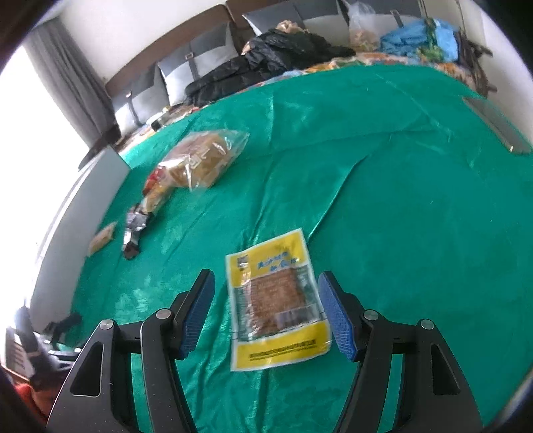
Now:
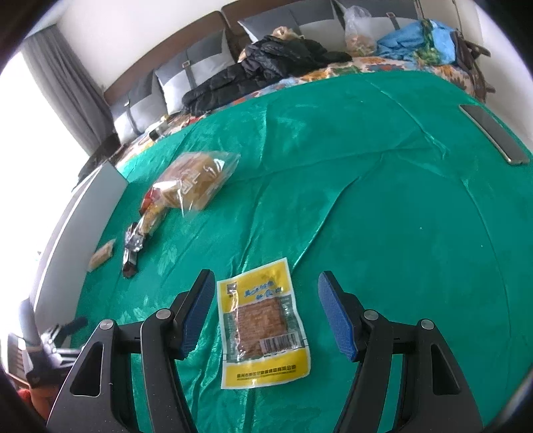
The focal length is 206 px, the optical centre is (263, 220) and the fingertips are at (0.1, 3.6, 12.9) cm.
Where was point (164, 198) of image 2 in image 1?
[170, 177]
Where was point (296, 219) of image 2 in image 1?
[309, 192]
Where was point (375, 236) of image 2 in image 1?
[388, 208]
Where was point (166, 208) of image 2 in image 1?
[171, 187]
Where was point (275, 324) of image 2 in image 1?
[292, 296]
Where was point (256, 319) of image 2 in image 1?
[271, 291]
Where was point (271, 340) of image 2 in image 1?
[288, 313]
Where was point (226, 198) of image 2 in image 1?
[234, 175]
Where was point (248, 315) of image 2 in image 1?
[261, 288]
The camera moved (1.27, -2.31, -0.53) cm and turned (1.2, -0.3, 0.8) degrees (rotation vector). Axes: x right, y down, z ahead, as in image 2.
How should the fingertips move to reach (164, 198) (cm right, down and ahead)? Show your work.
In image 1: (170, 177)
Lens distortion: too large to triangulate
Depth by eye ≈ 28.5 cm
Right of the camera ≈ -15.0 cm
Down from the camera ≈ -3.3 cm
Offset = (right, down, depth) - fingertips = (-15.0, -3.3, 28.5) - (0.1, 3.6, 12.9) = (-15.1, -6.9, 15.6) cm
Between the fingers? no
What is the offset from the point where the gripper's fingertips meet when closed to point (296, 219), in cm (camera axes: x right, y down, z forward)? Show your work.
In image 1: (309, 192)
Lens distortion: too large to triangulate
Depth by eye ≈ 20.2 cm
Right of the camera = (x - centre x) · depth / focal length = (296 - 263) · 20.2 / 206 = 3.2 cm
Down from the camera = (y - centre y) · depth / focal length = (219 - 220) · 20.2 / 206 = -0.1 cm
Offset = (right, down, depth) - fingertips = (3.2, -0.1, 20.2) - (0.1, 3.6, 12.9) = (3.1, -3.7, 7.3) cm
Between the fingers? no
